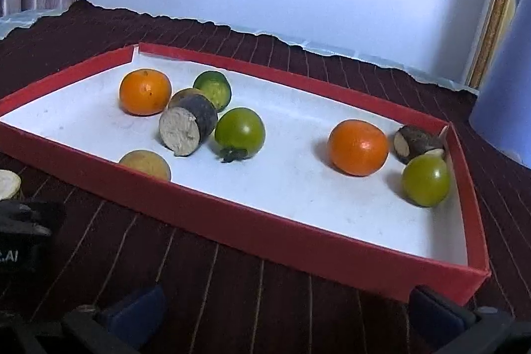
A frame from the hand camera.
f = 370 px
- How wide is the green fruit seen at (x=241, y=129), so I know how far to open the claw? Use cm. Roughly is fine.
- 3 cm
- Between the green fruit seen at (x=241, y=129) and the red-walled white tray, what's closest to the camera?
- The red-walled white tray
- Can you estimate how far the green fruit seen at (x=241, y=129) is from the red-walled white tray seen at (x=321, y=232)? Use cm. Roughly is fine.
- 11 cm
